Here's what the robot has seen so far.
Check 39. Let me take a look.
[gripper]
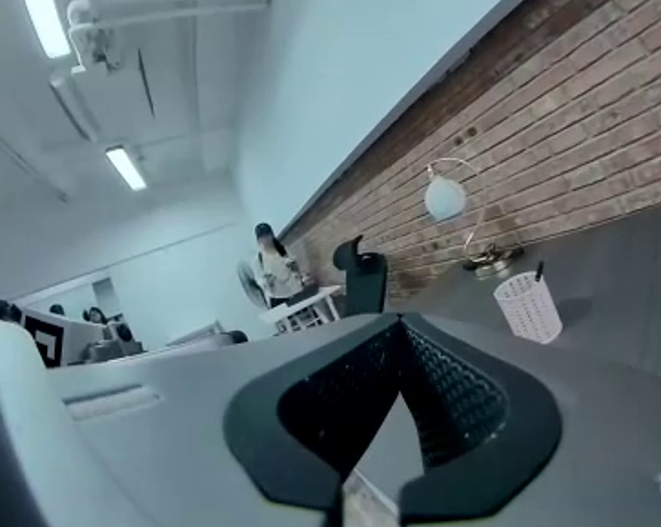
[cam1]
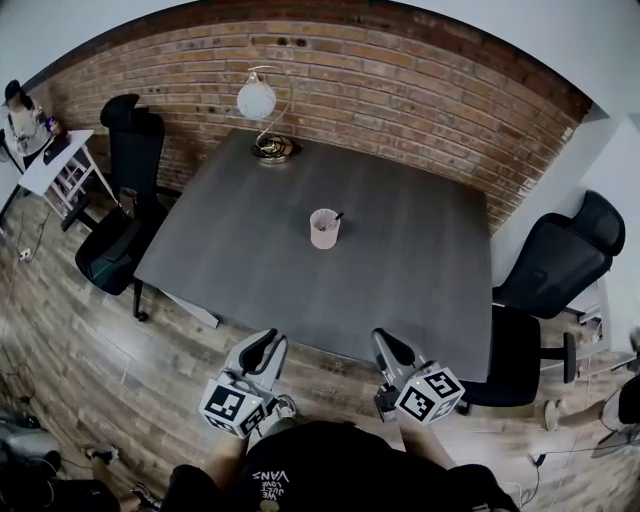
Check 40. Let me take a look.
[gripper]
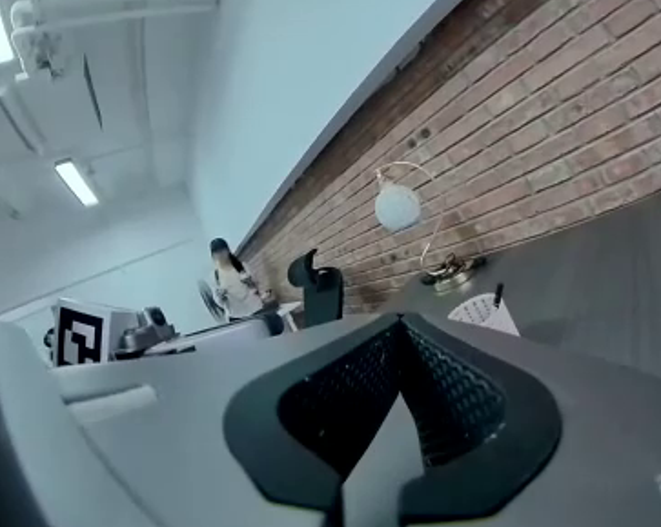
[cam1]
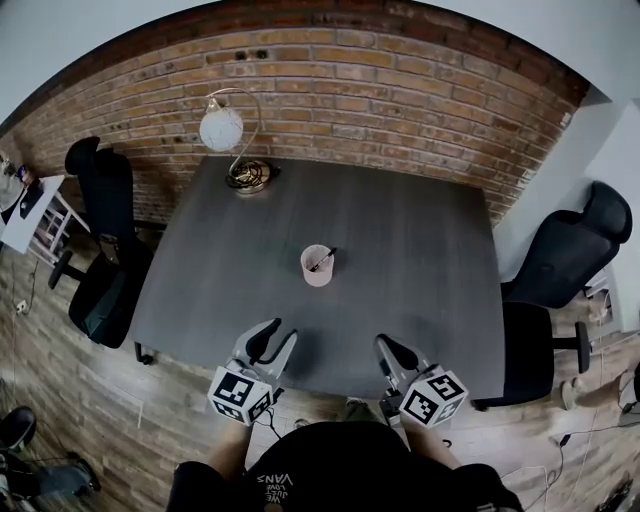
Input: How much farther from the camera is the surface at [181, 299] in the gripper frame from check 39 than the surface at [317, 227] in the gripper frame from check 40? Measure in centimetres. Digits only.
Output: 270
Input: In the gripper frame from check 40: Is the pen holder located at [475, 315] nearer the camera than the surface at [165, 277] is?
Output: Yes
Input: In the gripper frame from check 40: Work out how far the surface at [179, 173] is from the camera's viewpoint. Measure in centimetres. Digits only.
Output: 392
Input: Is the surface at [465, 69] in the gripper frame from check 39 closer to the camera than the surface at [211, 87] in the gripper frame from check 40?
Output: Yes
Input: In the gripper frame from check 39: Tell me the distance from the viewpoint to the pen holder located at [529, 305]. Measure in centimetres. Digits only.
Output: 36
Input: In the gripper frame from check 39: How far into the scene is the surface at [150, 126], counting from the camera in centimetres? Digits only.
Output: 277
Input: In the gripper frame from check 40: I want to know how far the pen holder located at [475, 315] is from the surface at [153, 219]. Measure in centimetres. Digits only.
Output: 474
